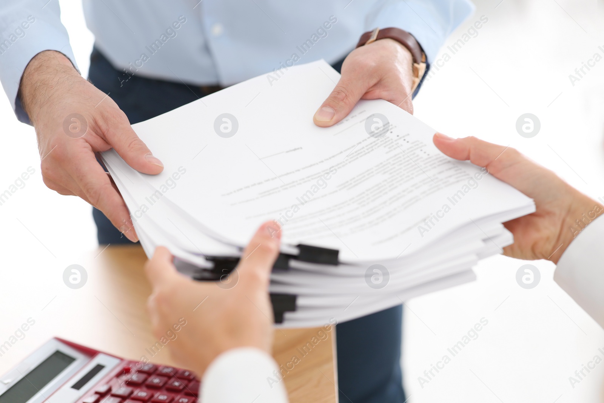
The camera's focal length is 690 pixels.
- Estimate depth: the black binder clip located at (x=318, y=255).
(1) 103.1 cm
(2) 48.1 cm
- (2) 48.1 cm
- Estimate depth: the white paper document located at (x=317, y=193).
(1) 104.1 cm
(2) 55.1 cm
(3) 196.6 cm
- (2) 55.1 cm
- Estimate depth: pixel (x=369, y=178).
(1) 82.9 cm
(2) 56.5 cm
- (2) 56.5 cm
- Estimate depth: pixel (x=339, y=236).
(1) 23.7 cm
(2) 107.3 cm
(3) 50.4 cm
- (3) 50.4 cm
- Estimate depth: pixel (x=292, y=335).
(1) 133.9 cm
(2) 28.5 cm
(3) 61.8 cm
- (3) 61.8 cm
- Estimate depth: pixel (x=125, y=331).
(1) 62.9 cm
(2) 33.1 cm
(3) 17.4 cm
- (1) 62.9 cm
